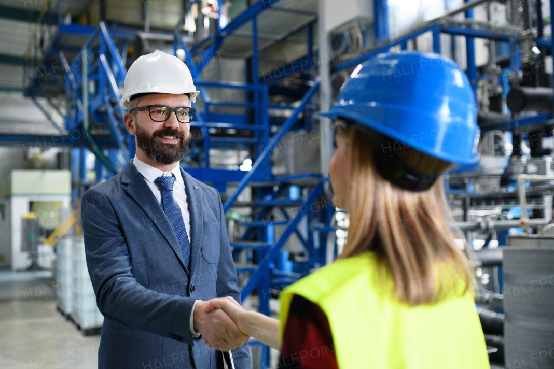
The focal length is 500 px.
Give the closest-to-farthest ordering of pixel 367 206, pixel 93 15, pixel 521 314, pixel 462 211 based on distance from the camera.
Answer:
pixel 367 206, pixel 521 314, pixel 462 211, pixel 93 15

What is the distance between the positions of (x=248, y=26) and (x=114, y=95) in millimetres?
2713

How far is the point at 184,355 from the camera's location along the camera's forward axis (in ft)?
6.36

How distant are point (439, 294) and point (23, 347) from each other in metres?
8.16

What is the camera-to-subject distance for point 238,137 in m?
9.08

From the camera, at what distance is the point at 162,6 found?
37.9 feet

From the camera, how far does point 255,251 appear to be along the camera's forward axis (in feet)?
34.0

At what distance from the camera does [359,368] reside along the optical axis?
829mm

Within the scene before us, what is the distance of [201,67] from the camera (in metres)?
8.64

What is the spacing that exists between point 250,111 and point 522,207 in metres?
5.57

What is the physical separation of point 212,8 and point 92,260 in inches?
354

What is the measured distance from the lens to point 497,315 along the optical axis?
5.44m

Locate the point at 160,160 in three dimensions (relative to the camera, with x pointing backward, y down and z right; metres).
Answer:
(-2.16, -0.11, -0.51)

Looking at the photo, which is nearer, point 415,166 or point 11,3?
point 415,166

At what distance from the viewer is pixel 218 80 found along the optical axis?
900 cm

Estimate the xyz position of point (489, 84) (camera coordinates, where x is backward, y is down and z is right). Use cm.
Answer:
(-527, -105, 222)

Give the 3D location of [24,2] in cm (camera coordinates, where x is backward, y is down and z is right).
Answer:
(-1615, -604, -838)

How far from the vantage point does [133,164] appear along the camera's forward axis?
7.12ft

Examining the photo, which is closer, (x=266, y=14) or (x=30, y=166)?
(x=266, y=14)

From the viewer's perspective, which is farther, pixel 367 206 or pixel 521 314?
pixel 521 314

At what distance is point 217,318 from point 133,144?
17.0 feet

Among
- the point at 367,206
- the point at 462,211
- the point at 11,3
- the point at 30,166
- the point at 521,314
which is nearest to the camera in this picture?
the point at 367,206

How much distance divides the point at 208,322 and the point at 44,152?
22.8m
